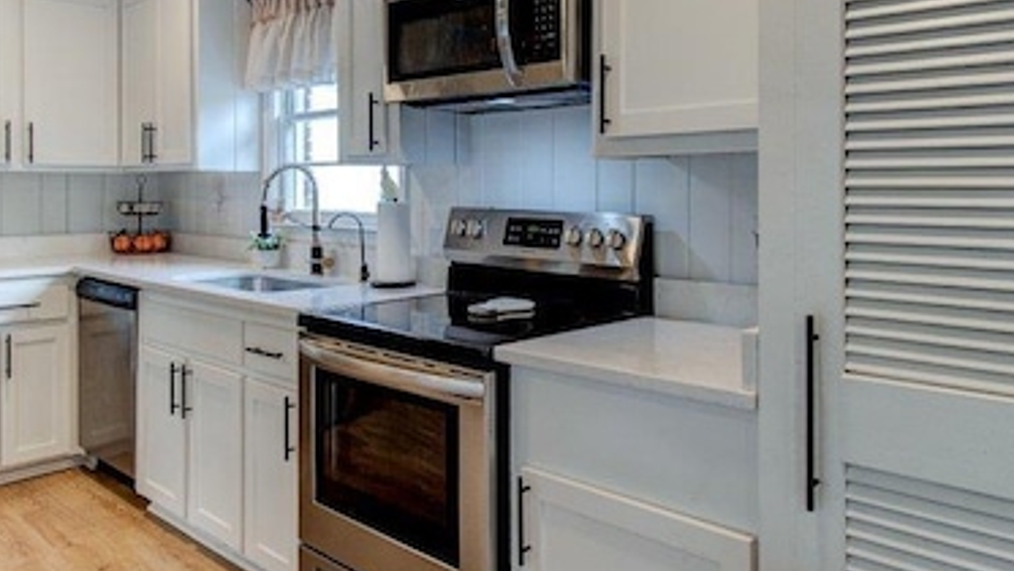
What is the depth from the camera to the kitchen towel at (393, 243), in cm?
294.5
